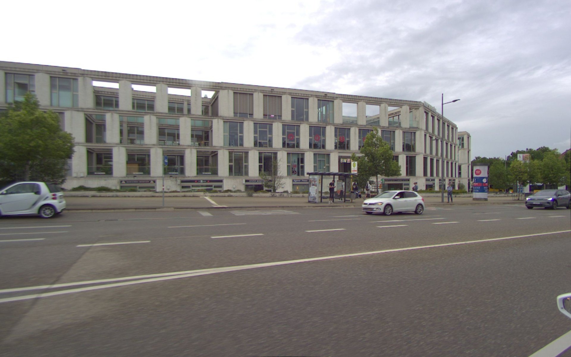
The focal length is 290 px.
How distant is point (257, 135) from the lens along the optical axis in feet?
137

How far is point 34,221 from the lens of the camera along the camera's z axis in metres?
11.4

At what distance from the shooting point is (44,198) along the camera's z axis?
500 inches

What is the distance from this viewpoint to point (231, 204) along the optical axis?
19093 mm

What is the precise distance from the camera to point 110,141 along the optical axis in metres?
35.8

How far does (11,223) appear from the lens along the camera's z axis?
10.7 metres

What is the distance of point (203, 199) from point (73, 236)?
46.4ft

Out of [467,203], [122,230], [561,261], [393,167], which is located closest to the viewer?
[561,261]

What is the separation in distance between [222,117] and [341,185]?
21237 millimetres

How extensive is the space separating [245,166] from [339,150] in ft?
48.9

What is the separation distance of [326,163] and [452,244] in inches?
1515

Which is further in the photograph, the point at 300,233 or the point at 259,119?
the point at 259,119

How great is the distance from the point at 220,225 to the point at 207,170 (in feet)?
99.9

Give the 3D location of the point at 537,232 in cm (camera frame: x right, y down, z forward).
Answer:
(771, 153, 904)

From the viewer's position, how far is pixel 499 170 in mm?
54916

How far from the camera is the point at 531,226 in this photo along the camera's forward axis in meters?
10.6

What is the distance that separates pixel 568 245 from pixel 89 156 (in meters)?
47.8

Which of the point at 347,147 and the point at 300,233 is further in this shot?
the point at 347,147

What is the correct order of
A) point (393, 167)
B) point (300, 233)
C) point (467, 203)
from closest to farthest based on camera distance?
point (300, 233)
point (393, 167)
point (467, 203)

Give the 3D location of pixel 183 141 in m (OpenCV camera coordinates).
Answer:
(-13.63, -4.93, 38.47)

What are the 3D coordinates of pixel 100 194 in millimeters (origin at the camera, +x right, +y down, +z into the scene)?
(-15391, 1065, 24055)

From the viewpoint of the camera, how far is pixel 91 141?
3522 centimetres

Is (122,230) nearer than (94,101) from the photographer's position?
Yes
